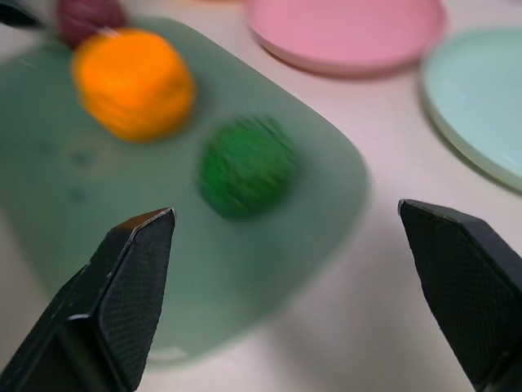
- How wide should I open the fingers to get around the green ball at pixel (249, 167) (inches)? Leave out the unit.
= 2.3
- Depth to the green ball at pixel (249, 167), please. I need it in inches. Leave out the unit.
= 6.6
